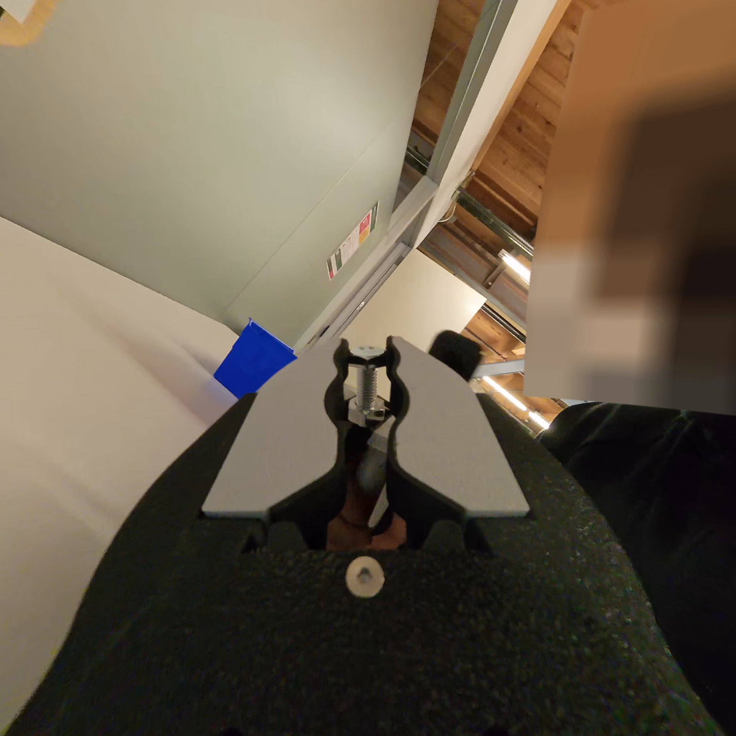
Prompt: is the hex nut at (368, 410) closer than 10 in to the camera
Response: yep

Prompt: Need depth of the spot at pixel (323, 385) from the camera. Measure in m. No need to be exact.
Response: Roughly 0.10 m from the viewpoint.

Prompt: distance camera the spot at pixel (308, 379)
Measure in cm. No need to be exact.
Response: Its depth is about 10 cm.

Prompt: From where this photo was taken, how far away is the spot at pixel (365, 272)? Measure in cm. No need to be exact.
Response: Estimated at 219 cm.

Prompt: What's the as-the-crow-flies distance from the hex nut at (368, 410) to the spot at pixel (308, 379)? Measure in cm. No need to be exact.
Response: Approximately 6 cm.

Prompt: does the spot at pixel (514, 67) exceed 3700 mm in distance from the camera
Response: nope

